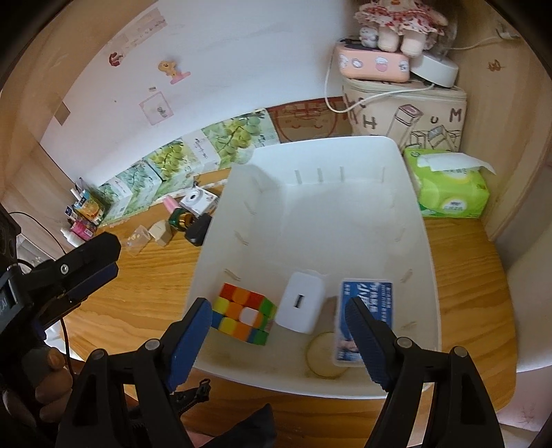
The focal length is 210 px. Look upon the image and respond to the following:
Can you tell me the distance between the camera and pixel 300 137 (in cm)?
43.0

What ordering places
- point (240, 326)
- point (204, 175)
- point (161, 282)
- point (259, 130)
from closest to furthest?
point (240, 326), point (161, 282), point (259, 130), point (204, 175)

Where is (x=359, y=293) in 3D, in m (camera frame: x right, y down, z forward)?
(0.079, 0.049, 0.196)

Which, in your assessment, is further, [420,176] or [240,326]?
[420,176]

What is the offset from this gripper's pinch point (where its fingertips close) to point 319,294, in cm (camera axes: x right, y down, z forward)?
(3.5, 1.0, 5.8)

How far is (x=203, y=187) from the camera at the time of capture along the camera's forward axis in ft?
1.49

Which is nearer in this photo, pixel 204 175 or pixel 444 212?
pixel 444 212

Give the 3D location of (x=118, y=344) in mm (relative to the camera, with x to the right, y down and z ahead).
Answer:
(-327, 205, 304)

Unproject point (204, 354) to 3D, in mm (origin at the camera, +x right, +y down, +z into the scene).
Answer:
(-86, 128, 212)

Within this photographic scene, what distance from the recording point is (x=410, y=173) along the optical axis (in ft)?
0.83

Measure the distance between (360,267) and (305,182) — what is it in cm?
17.8

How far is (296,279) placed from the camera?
199 millimetres

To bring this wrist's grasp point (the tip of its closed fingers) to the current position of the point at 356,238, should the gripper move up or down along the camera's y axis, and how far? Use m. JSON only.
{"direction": "up", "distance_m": 0.043}

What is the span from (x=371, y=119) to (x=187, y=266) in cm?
37.7

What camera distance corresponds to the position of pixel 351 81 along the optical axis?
8.67 inches

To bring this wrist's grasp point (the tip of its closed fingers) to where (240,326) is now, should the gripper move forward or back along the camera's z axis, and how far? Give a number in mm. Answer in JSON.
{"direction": "forward", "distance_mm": 80}

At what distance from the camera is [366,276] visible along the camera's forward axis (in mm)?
254

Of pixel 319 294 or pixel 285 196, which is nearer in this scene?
pixel 319 294

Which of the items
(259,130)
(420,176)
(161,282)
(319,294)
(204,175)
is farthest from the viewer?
(204,175)

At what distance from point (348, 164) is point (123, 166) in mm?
616

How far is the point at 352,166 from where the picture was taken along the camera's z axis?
312 mm

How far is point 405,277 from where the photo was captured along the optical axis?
0.22 meters

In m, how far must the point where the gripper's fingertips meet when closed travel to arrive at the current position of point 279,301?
0.15

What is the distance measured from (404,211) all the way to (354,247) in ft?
0.28

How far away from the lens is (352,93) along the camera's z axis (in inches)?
9.42

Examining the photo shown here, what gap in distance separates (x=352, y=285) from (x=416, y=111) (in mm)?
255
